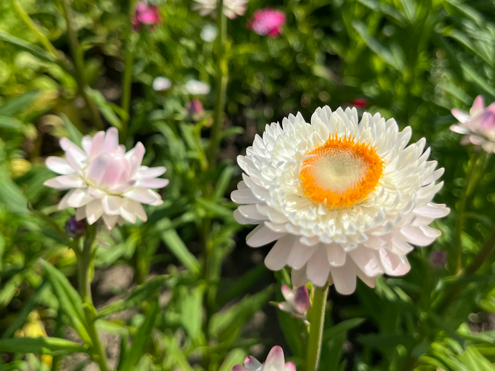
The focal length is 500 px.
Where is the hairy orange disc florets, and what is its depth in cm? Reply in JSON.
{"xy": [340, 171], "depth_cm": 13.1}
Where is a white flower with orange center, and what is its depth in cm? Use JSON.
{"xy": [338, 197], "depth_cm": 12.7}
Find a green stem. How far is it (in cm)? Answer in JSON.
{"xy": [462, 210], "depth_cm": 18.0}
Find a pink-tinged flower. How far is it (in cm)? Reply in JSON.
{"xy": [105, 179], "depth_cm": 14.9}
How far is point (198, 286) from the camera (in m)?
0.243
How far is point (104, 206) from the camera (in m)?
0.148
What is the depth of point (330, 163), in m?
0.131
